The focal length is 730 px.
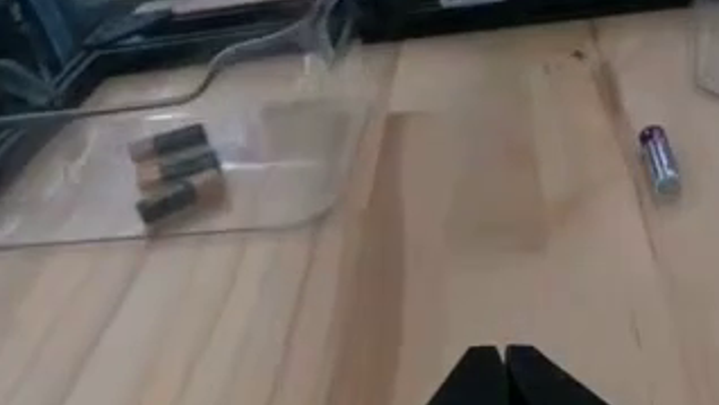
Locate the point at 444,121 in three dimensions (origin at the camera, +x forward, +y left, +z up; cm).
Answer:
(45.5, -5.3, 5.0)

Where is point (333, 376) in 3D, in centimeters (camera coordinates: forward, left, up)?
(29.8, 1.0, -7.1)

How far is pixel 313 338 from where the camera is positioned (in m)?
0.32

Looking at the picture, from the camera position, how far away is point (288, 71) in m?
0.35

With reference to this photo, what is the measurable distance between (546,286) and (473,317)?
36mm

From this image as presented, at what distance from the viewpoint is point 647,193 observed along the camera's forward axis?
1.162 ft

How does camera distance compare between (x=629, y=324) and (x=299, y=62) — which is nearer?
(x=629, y=324)

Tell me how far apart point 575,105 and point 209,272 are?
23.6 centimetres

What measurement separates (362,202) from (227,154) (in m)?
0.07

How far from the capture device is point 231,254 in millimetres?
383

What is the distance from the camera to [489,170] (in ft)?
1.31

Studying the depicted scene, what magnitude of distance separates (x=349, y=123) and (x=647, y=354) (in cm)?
26.0

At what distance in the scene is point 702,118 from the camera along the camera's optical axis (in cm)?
40.0

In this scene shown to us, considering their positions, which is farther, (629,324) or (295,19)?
(295,19)

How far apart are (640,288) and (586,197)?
0.238 ft

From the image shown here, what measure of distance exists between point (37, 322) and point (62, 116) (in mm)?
101

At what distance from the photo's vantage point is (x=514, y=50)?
0.52 m

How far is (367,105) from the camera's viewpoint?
492mm

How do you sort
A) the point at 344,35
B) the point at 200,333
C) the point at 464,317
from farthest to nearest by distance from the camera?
the point at 344,35 → the point at 200,333 → the point at 464,317

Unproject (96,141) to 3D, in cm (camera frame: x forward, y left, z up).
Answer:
(37.5, 12.8, 2.9)

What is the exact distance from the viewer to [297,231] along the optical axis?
0.39 meters

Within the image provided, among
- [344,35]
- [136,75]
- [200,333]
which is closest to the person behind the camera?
[200,333]

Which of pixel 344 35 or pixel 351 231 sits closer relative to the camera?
pixel 351 231
